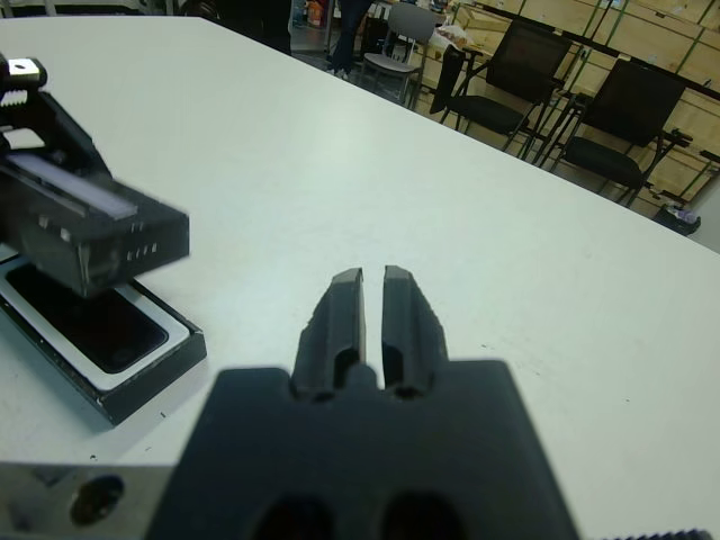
point (521,191) depth estimate: 43.6cm
point (38,452) camera distance: 13.2cm
deeper object, point (430,46) vs point (15,291): point (430,46)
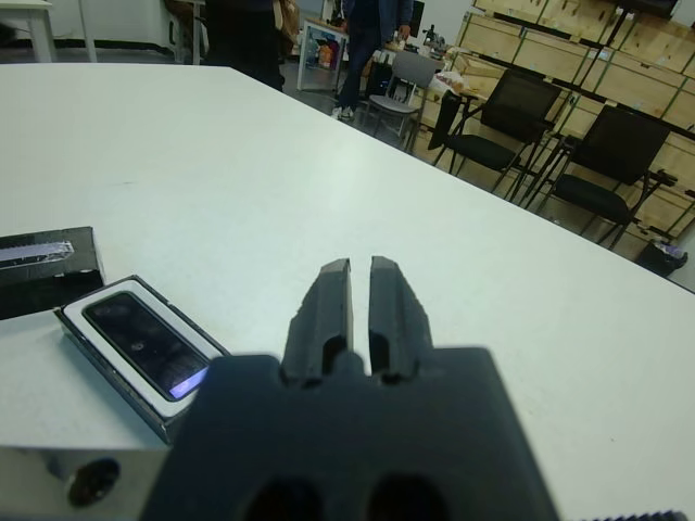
point (406,214) depth estimate: 43.4cm
point (302,246) camera distance: 32.4cm
deeper object, point (559,28) vs point (468,88): point (468,88)
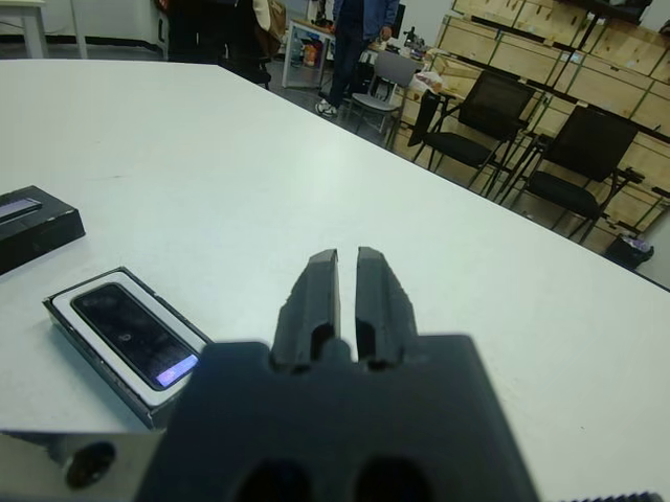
point (225,131) depth estimate: 50.0cm
point (575,48) camera distance: 181.5cm
deeper object, point (461,131) vs point (551,196): point (461,131)
